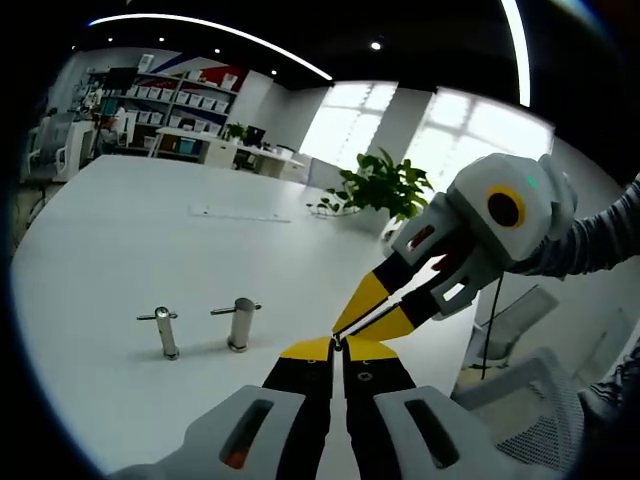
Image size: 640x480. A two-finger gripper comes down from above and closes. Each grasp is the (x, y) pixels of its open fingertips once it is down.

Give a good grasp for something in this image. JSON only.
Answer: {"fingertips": [[193, 326], [269, 322]]}

